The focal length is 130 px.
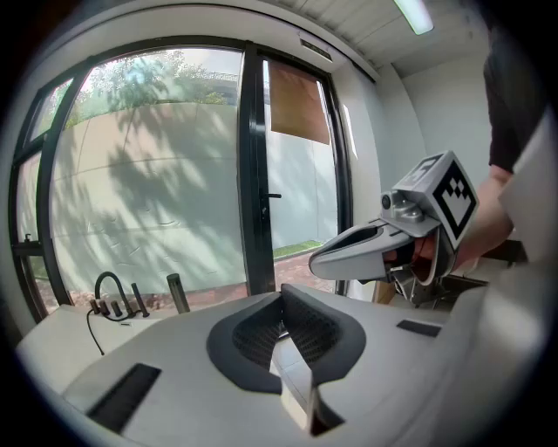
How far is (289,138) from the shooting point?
0.925 m

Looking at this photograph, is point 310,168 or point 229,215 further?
point 310,168

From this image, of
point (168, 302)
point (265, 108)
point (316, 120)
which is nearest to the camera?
point (168, 302)

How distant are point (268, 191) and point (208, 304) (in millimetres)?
883

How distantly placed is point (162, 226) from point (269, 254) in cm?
71.6

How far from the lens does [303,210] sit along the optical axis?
1.044 metres

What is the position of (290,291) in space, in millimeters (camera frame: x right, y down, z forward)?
(7, 52, 94)

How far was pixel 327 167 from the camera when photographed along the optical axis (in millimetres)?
1121

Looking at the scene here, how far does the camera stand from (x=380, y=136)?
2.568ft

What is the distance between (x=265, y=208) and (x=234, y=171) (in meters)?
0.317

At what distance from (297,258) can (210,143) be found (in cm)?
105.7

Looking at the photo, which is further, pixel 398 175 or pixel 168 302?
pixel 398 175

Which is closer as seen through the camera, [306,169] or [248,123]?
[248,123]

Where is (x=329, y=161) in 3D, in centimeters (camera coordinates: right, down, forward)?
(44.9, -58.2, 112.4)

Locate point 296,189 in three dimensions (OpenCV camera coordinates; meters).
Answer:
(0.115, -0.265, 0.993)

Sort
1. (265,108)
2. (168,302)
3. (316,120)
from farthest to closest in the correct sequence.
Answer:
(316,120) > (265,108) > (168,302)

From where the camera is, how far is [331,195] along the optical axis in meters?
1.172

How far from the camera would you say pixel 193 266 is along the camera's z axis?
72.5 cm

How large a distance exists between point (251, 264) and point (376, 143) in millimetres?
1282

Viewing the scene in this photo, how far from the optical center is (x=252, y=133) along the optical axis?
767mm

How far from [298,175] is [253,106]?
2.040 feet

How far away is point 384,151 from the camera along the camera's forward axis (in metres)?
0.803

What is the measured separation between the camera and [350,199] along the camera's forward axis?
1.180 metres
